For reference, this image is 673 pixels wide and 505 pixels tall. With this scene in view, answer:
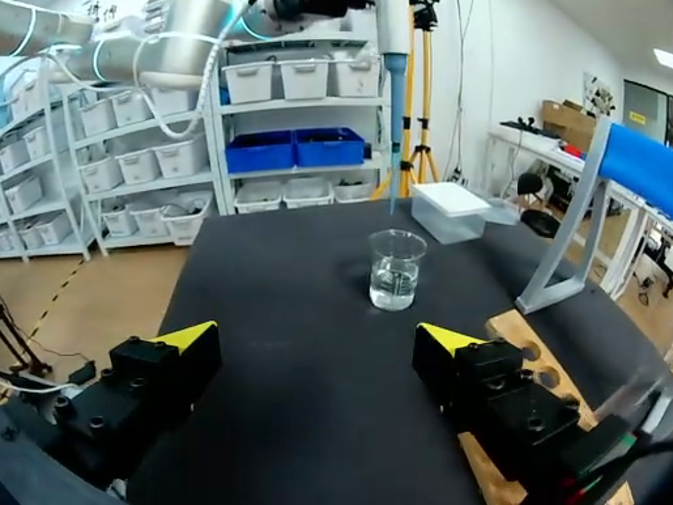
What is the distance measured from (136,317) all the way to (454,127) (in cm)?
284.4

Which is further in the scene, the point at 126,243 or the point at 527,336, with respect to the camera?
the point at 126,243

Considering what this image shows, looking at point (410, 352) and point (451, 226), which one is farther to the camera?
point (451, 226)

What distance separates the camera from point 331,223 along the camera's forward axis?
0.527m

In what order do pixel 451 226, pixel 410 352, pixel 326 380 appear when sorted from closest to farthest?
pixel 326 380 → pixel 410 352 → pixel 451 226

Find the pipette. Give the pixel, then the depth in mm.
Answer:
(391,69), 190 mm

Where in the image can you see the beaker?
[395,267]

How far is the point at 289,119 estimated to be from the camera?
6.393 ft

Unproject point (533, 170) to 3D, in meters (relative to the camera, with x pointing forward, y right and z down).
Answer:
(2.454, 2.278, -0.865)

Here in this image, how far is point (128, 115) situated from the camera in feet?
4.087

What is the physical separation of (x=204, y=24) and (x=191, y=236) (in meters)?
1.585

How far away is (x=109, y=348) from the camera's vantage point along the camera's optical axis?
1.011 meters

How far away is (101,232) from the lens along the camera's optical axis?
1.670 metres

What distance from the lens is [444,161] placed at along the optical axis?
2.346 m

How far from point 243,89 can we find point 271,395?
61.41 inches

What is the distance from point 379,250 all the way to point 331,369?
140 mm

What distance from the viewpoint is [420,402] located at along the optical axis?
8.98 inches

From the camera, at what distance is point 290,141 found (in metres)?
1.824

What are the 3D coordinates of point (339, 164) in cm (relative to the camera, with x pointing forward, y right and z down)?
(161.5, 1.9, -53.4)
